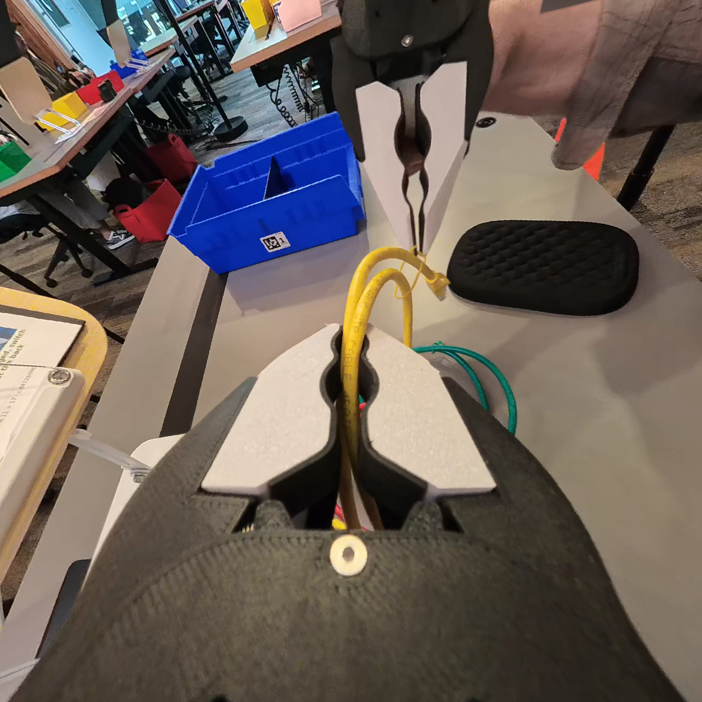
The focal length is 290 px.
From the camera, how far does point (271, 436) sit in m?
0.075

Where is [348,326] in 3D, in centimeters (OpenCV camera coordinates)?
(-0.1, -1.0, 11.7)

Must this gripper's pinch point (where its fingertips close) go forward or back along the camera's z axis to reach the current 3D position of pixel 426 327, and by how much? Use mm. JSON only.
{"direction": "forward", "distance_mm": 210}

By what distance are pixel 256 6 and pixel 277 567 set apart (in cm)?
235.8

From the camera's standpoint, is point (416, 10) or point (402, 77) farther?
point (402, 77)

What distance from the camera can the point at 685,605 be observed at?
187mm

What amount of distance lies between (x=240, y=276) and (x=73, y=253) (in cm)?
283.6

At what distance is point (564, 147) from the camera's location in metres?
0.262

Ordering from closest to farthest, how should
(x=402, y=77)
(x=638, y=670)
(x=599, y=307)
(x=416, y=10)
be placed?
(x=638, y=670), (x=416, y=10), (x=402, y=77), (x=599, y=307)

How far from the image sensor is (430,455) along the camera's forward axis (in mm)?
70

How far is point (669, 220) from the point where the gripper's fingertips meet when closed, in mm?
1699

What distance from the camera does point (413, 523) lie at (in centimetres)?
5.6

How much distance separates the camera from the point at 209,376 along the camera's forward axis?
41.2cm

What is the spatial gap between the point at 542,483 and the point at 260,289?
475 millimetres

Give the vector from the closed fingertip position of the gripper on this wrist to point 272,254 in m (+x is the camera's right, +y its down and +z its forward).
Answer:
(-0.134, -0.153, 0.357)

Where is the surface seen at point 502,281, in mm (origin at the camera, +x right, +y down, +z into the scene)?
(169, -77, 328)

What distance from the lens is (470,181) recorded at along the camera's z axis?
1.530 ft

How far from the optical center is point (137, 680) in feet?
0.123

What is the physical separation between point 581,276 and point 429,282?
0.213m

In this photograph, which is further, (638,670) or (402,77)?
(402,77)

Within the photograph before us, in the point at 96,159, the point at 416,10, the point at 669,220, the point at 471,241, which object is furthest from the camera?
the point at 96,159

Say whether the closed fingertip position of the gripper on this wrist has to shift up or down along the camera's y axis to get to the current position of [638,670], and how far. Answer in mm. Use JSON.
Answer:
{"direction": "down", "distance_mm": 55}

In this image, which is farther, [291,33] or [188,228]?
[291,33]

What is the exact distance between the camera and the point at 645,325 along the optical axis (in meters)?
0.281

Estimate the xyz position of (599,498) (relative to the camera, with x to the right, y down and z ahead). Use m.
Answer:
(0.191, 0.113, 0.226)

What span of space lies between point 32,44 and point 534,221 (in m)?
4.869

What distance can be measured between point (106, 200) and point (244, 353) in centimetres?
272.0
